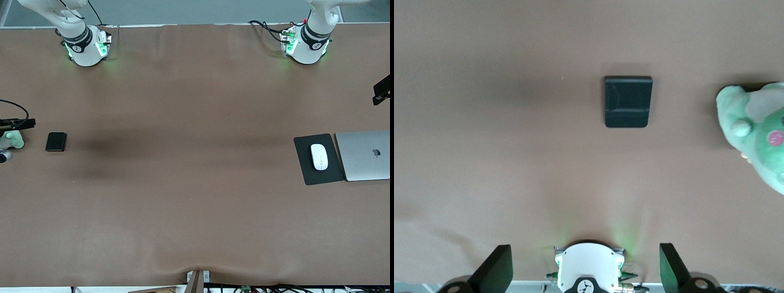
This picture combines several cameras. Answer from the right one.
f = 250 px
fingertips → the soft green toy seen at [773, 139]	24.3 cm
